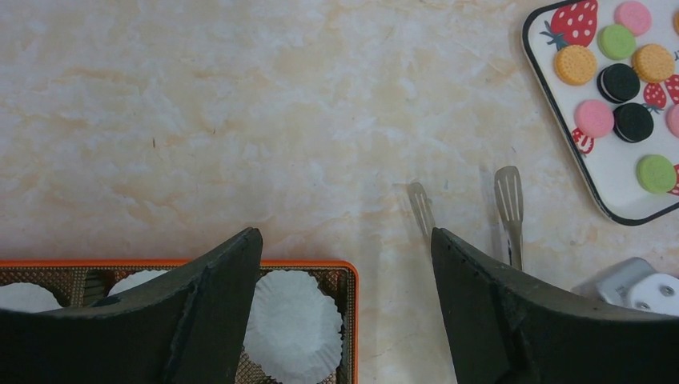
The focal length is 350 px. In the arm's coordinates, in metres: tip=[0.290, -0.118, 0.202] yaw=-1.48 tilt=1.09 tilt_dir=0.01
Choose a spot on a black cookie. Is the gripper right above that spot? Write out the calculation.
Black cookie: at (632, 130)
Spot straight below the gripper: (313, 252)
Offset right in the image ≈ 0.358 m
Offset up in the image ≈ 0.141 m
Image right, in the arm's axes = (cos(yaw), sin(yaw)) = (cos(-1.48), sin(-1.48)) = (0.091, -0.996)
Image up, in the arm's axes = (-sin(yaw), cos(yaw)) = (0.996, 0.091)
Move = offset right · image right + offset up · image up = 0.358 · (0.091, -0.996) + 0.141 · (0.996, 0.091) = (0.173, -0.344) m
Target = tip + move = (0.290, -0.118) + (0.173, -0.344) = (0.463, -0.462) m
Length of the move = √(0.173² + (-0.344)²) = 0.385 m
Lined up (within 0.02 m)? 0.385 ≥ 0.02, so no
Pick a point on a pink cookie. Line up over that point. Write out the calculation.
Pink cookie: at (595, 120)
Spot straight below the gripper: (313, 252)
Offset right in the image ≈ 0.315 m
Offset up in the image ≈ 0.151 m
Image right, in the arm's axes = (cos(yaw), sin(yaw)) = (cos(-1.48), sin(-1.48)) = (0.091, -0.996)
Image up, in the arm's axes = (-sin(yaw), cos(yaw)) = (0.996, 0.091)
Move = offset right · image right + offset up · image up = 0.315 · (0.091, -0.996) + 0.151 · (0.996, 0.091) = (0.179, -0.300) m
Target = tip + move = (0.290, -0.118) + (0.179, -0.300) = (0.469, -0.418) m
Length of the move = √(0.179² + (-0.300)²) = 0.349 m
Lined up to begin with (within 0.02 m)? 0.349 ≥ 0.02, so no
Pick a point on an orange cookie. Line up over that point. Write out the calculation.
Orange cookie: at (576, 60)
Spot straight below the gripper: (313, 252)
Offset right in the image ≈ 0.294 m
Offset up in the image ≈ 0.220 m
Image right, in the arm's axes = (cos(yaw), sin(yaw)) = (cos(-1.48), sin(-1.48)) = (0.091, -0.996)
Image up, in the arm's axes = (-sin(yaw), cos(yaw)) = (0.996, 0.091)
Move = offset right · image right + offset up · image up = 0.294 · (0.091, -0.996) + 0.220 · (0.996, 0.091) = (0.246, -0.273) m
Target = tip + move = (0.290, -0.118) + (0.246, -0.273) = (0.536, -0.391) m
Length of the move = √(0.246² + (-0.273)²) = 0.367 m
Lined up to begin with (within 0.02 m)? 0.367 ≥ 0.02, so no
